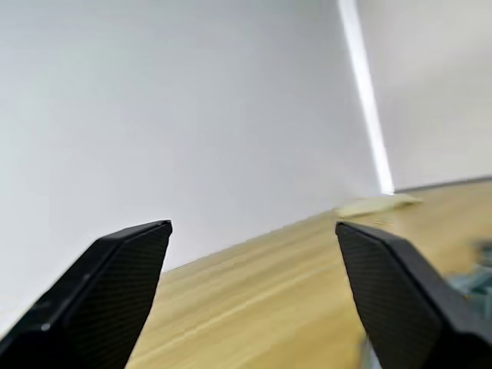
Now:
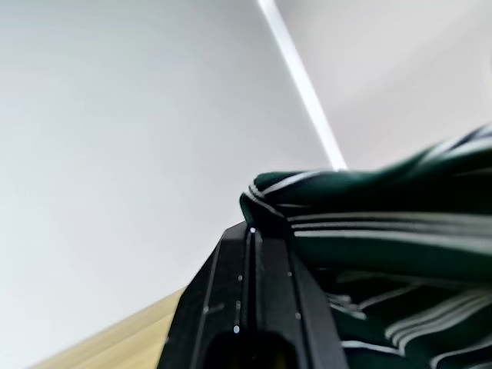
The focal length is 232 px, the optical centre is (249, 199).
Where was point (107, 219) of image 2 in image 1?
[160, 174]
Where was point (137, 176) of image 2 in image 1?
[191, 140]
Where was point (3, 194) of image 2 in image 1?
[81, 137]
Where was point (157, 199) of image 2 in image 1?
[205, 164]
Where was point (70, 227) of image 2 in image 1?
[130, 175]
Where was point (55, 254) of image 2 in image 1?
[115, 196]
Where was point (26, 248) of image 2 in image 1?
[93, 186]
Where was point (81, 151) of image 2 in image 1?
[147, 110]
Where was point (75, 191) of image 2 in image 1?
[138, 144]
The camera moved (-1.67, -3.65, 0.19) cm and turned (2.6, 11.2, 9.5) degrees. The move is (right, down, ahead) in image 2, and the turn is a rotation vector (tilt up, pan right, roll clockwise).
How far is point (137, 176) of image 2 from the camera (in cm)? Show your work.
In image 1: (191, 140)
Lens distortion: small
Corrected for the turn = (191, 140) rotated by (-2.6, -11.2, -9.5) degrees = (132, 162)
Disparity in y = 162 - 176 = -14 px
Pixels from centre = 162 - 199 = -37 px
Depth = (focal length * move down - pixels from centre * move ahead) / disparity = (232 * (-3.65) - (-37) * 0.19) / (-14) = (-846.8 - (-7.03)) / (-14) = -839.77 / (-14) = 60.0 cm
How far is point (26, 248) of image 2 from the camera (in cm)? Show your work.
In image 1: (93, 186)
Lens distortion: small
Corrected for the turn = (93, 186) rotated by (-2.6, -11.2, -9.5) degrees = (17, 230)
Disparity in y = 230 - 248 = -18 px
Pixels from centre = 230 - 199 = 31 px
Depth = (focal length * move down - pixels from centre * move ahead) / disparity = (232 * (-3.65) - 31 * 0.19) / (-18) = (-846.8 - 5.89) / (-18) = -852.69 / (-18) = 47.4 cm
